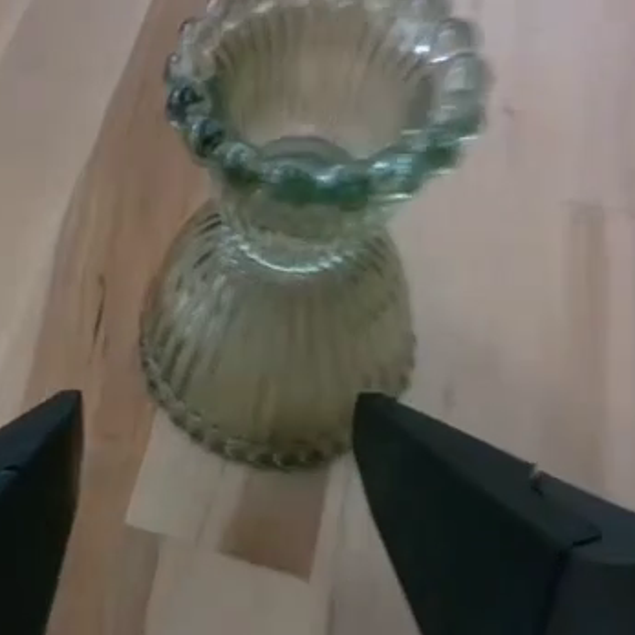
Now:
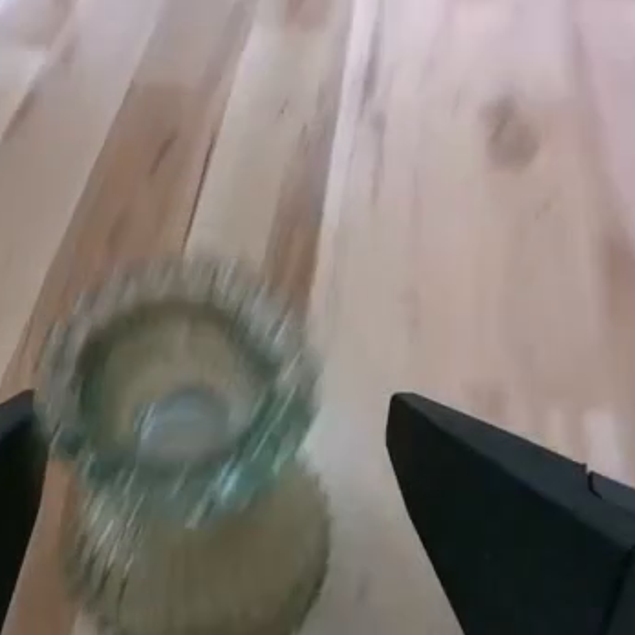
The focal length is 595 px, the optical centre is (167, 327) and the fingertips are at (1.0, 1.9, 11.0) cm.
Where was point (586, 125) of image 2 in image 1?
out of view
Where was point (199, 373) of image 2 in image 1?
[325, 130]
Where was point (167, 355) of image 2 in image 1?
[291, 102]
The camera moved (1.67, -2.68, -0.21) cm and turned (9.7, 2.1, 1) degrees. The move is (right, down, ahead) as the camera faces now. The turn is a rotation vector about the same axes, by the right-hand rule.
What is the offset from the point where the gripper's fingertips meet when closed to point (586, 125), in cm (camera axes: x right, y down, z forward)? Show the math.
Match in image 1: out of view, so can't triangulate
Estimated depth ≈ 22.5 cm
Right of the camera ≈ 16.1 cm
Down from the camera ≈ -7.8 cm
From the fingertips = (right, down, depth) - fingertips = (16.1, -7.8, 22.5) - (1.0, 1.9, 11.0) = (15.1, -9.7, 11.5) cm
Would closing now pinch that exact spot? no
